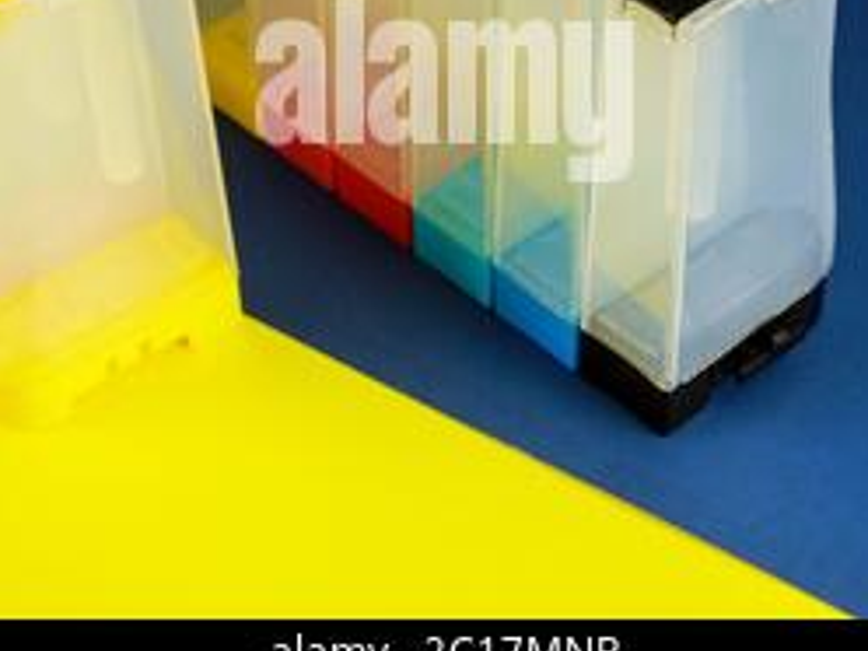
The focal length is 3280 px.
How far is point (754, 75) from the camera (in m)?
0.644
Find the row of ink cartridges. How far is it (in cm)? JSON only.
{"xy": [516, 29], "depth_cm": 65.1}
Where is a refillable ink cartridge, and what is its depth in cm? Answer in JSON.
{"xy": [722, 155], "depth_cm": 65.2}
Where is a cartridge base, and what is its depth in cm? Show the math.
Position in the image: (708, 379)
Edges: (596, 386), (820, 313)
Size in the image = sqrt((820 - 596)^2 + (386 - 313)^2) = 236 px
True size: about 4.8 cm
Depth = focal length * true size / size in the image = 3280 * 4.8 / 236 = 66.7 cm
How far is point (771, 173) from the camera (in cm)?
66.1
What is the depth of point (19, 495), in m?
0.653
